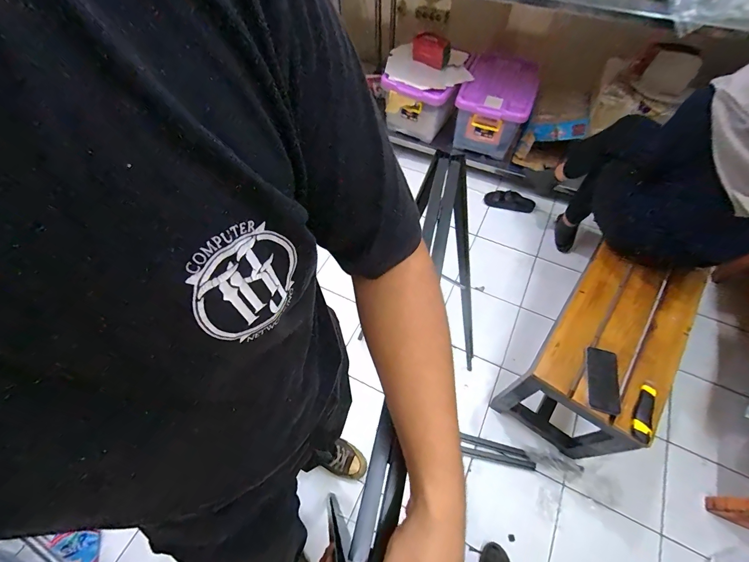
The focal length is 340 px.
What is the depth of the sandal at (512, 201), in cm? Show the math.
Opposite edges: (484, 196), (535, 205)
Real size across the view ≈ 26.4 cm
Apparent size = √((535 - 484)² + (205 - 196)²) = 52 px
Distance = focal length × real size / apparent size = 340 × 26.4 / 52 = 172.6 cm
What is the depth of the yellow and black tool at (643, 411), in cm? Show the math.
Opposite edges: (645, 384), (641, 442)
Real size across the view ≈ 13.9 cm
Apparent size = √((645 - 641)² + (442 - 384)²) = 58 px
Distance = focal length × real size / apparent size = 340 × 13.9 / 58 = 81.5 cm
